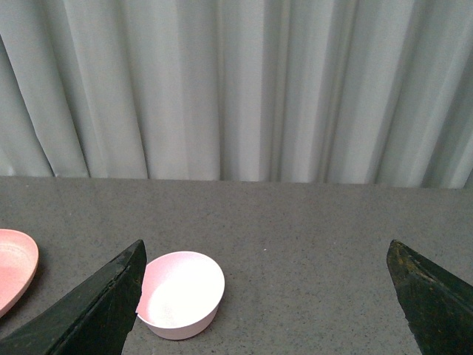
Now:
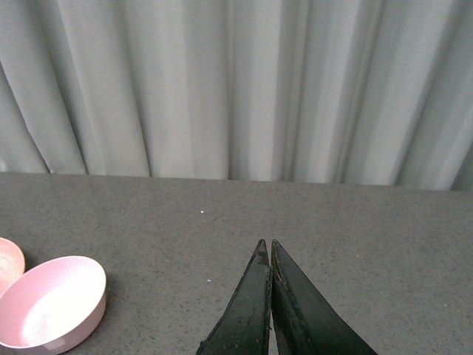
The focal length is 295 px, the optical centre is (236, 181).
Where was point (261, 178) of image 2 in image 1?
[250, 179]
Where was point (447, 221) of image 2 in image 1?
[415, 213]
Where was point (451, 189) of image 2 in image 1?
[421, 186]
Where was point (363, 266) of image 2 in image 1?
[339, 251]
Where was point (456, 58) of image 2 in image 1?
[417, 70]
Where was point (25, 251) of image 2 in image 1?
[37, 243]
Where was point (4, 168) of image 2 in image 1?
[11, 173]
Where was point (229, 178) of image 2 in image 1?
[221, 179]
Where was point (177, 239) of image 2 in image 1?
[174, 232]
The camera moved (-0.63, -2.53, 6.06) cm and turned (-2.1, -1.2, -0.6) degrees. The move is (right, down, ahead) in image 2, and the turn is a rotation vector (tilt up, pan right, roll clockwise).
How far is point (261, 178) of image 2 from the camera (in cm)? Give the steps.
Same point in image 1: (250, 179)
Lens distortion: small
Without the rotation = (250, 179) rotated by (2.1, 1.2, 0.6) degrees = (256, 168)
Disparity in y = 168 - 178 = -10 px
Pixels from centre = 168 - 181 = -13 px
Depth = (focal length * move down - pixels from centre * move ahead) / disparity = (295 * (-2.53) - (-13) * 6.06) / (-10) = (-746.35 - (-78.78)) / (-10) = -667.57 / (-10) = 66.8 cm
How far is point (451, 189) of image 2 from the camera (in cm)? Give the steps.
Same point in image 1: (421, 186)
Lens distortion: small
Without the rotation = (421, 186) rotated by (2.1, 1.2, 0.6) degrees = (430, 177)
Disparity in x = 430 - 451 = -21 px
Pixels from centre = 430 - 236 = 194 px
Depth = (focal length * move right - pixels from centre * move ahead) / disparity = (295 * (-0.63) - 194 * 6.06) / (-21) = (-185.85 - 1175.64) / (-21) = -1361.49 / (-21) = 64.8 cm
